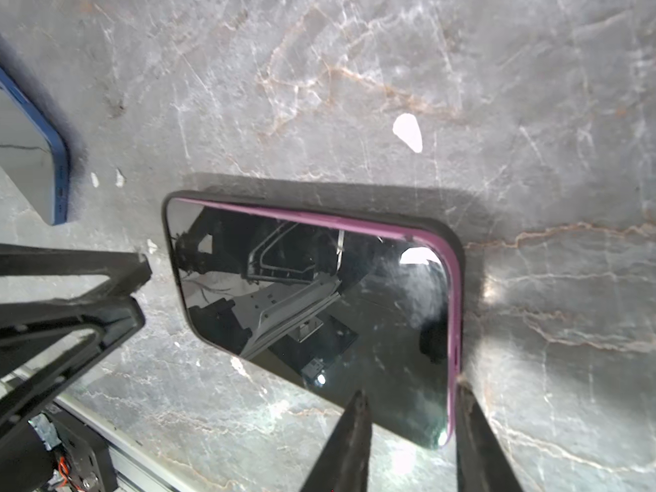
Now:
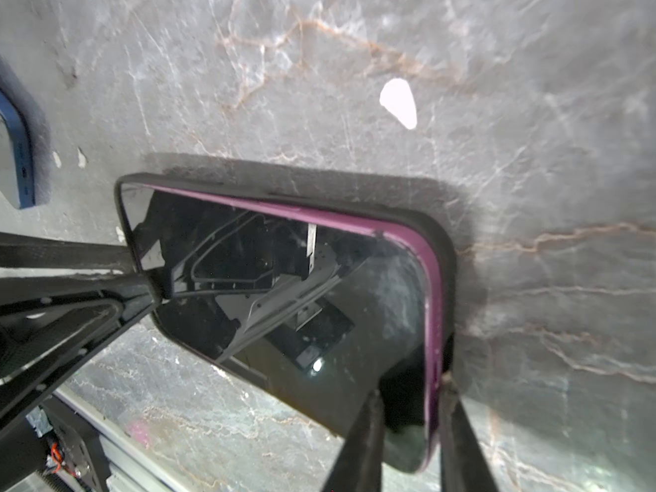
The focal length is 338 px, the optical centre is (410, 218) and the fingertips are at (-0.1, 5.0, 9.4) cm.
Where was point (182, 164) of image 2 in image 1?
[217, 182]
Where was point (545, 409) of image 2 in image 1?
[529, 379]
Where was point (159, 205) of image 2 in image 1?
[206, 218]
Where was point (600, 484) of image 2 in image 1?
[576, 442]
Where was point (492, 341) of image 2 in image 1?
[484, 323]
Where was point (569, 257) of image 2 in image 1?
[542, 250]
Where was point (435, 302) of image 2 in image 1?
[455, 293]
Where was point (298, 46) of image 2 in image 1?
[327, 87]
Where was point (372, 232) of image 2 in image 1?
[403, 237]
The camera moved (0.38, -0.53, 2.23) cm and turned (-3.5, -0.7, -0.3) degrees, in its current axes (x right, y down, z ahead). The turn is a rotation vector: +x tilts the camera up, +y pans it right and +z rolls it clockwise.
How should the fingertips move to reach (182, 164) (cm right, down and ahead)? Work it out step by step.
In image 1: (217, 182)
Lens distortion: small
Corrected for the turn = (217, 182) rotated by (3.5, 0.7, 0.3) degrees = (221, 160)
Parallax in x = 221 − 182 = 39 px
Pixels from centre = 221 − 410 = -189 px
Depth = (focal length × move right − pixels from centre × move ahead) / parallax = (338 × 0.38 − (-189) × 2.23) / 39 = (128.44 − (-421.47)) / 39 = 549.91 / 39 = 14.1 cm
Right of the camera ≈ -9.6 cm
Down from the camera ≈ -2.1 cm
From the fingertips = (right, down, depth) − fingertips = (-9.6, -2.1, 14.1) − (-0.1, 5.0, 9.4) = (-9.5, -7.1, 4.7) cm
Would the fingertips close on that exact spot? no
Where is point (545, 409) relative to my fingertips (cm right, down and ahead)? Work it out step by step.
In image 1: (529, 379)
Lens distortion: small
Corrected for the turn = (529, 379) rotated by (3.5, 0.7, 0.3) degrees = (530, 356)
Parallax in y = 356 − 409 = -53 px
Pixels from centre = 356 − 218 = 138 px
Depth = (focal length × move down − pixels from centre × move ahead) / parallax = (338 × (-0.53) − 138 × 2.23) / (-53) = (-179.14 − 307.74) / (-53) = -486.88 / (-53) = 9.2 cm
Right of the camera ≈ 3.7 cm
Down from the camera ≈ 4.9 cm
From the fingertips = (right, down, depth) − fingertips = (3.7, 4.9, 9.2) − (-0.1, 5.0, 9.4) = (3.8, -0.1, -0.2) cm
Would the fingertips close on that exact spot? maybe
